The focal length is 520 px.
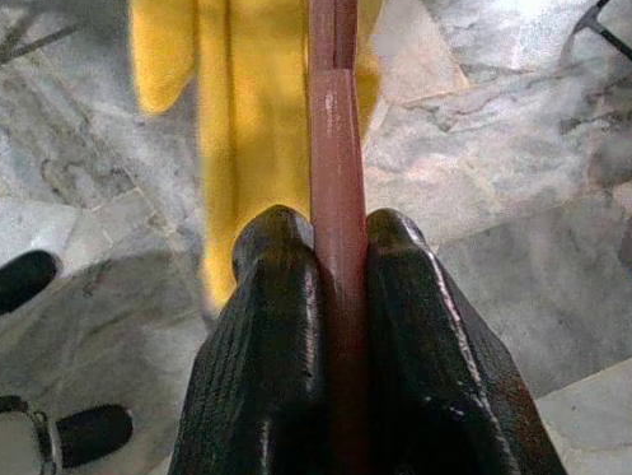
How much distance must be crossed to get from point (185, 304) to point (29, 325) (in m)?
0.230

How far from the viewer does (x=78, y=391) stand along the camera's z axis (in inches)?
29.11

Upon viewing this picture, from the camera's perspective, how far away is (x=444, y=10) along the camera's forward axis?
111.6cm

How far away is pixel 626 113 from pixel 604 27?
0.210m

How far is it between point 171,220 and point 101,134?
208 millimetres

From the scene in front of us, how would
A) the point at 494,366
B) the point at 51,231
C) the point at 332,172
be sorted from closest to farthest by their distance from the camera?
the point at 494,366 → the point at 332,172 → the point at 51,231

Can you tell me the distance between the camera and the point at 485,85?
1.062m

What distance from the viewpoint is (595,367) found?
2.975 ft

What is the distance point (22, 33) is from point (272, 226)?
1065 millimetres

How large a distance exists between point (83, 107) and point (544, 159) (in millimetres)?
885

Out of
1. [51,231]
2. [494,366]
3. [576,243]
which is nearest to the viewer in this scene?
[494,366]

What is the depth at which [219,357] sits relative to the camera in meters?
0.063

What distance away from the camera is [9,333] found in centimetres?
74.8

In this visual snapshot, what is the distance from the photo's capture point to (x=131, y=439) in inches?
28.81

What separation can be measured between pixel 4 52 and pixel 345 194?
1.054 m

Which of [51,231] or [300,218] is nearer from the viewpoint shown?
[300,218]

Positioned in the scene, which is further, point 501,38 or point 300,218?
point 501,38

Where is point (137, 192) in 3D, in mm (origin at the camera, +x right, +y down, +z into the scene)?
(-303, -75, 855)

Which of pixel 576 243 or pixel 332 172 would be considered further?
pixel 576 243

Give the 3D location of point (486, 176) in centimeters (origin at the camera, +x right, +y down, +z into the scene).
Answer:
(32.6, -11.8, 99.1)

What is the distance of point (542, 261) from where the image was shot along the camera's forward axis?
95.2 cm

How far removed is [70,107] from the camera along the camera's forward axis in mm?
887

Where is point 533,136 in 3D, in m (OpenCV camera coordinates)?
(0.438, -0.203, 1.039)
